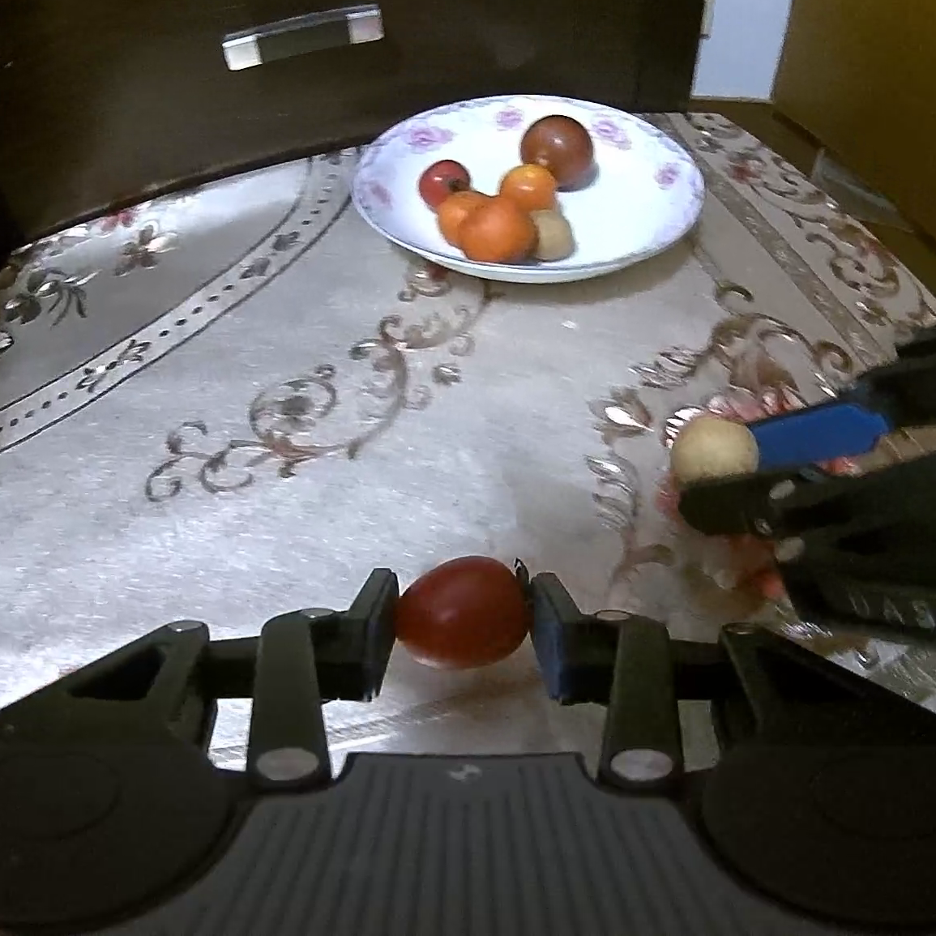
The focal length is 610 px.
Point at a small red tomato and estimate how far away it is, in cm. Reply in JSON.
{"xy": [464, 616], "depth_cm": 13.5}
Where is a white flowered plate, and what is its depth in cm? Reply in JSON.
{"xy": [644, 194], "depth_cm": 29.8}
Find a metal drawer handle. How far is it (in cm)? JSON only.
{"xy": [302, 34], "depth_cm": 26.8}
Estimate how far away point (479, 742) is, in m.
0.164
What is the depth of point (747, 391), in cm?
23.4
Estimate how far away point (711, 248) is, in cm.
29.0
